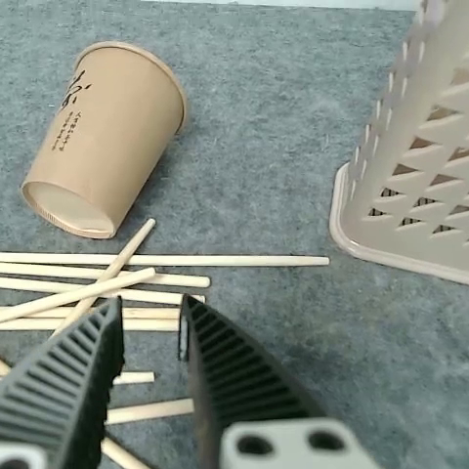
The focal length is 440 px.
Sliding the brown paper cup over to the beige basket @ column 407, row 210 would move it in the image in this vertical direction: down.
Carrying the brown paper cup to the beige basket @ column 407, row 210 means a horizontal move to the right in the frame.
